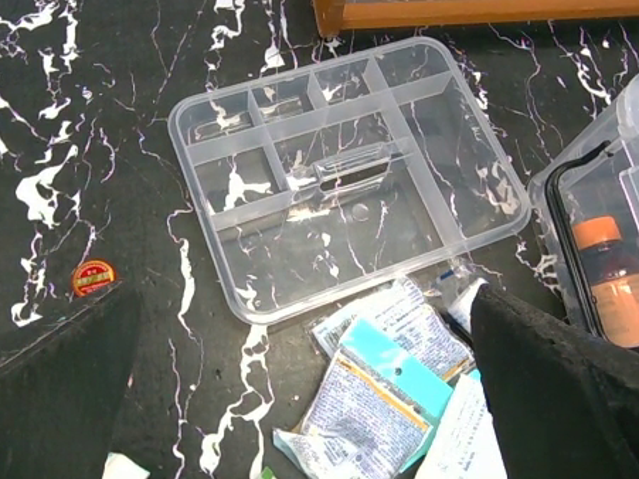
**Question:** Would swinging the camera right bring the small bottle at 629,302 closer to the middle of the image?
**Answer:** yes

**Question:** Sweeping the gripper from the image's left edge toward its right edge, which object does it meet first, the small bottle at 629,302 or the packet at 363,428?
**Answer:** the packet

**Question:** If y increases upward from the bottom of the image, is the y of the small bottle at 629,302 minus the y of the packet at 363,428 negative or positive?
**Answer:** positive

